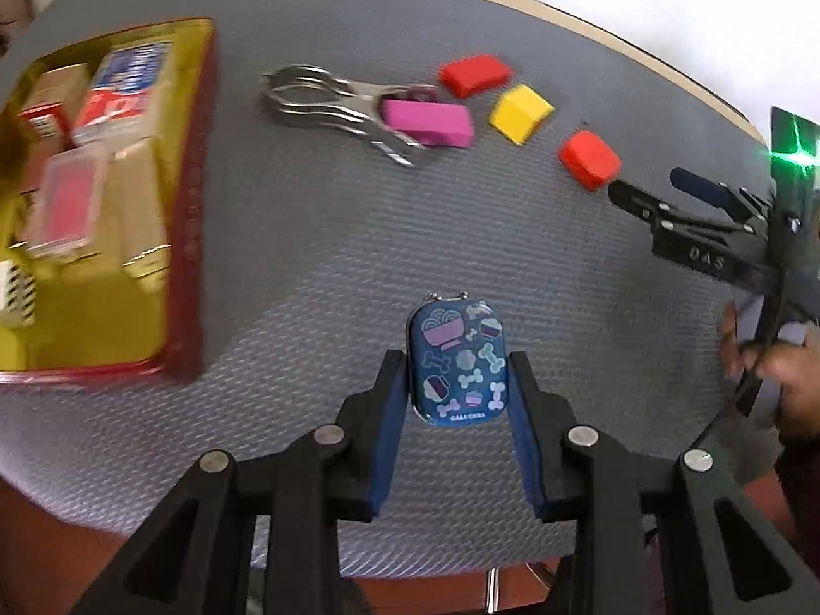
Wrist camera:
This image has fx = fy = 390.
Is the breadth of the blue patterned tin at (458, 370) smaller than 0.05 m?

Yes.

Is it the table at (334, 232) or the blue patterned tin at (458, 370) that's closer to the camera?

The blue patterned tin.

